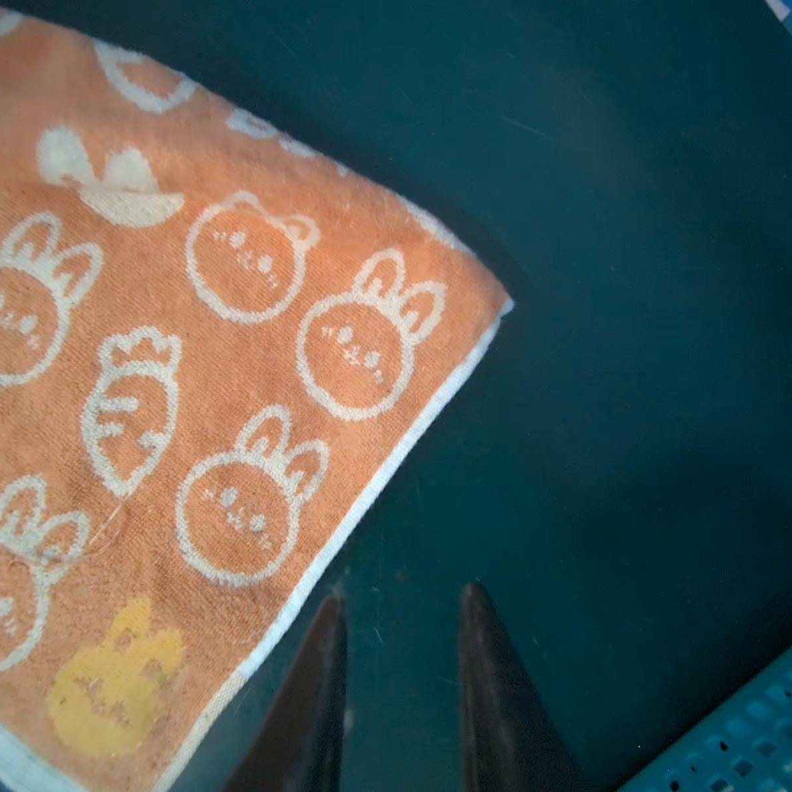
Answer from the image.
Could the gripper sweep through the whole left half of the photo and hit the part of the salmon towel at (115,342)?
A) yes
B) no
A
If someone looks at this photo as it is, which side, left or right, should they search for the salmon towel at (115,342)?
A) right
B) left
B
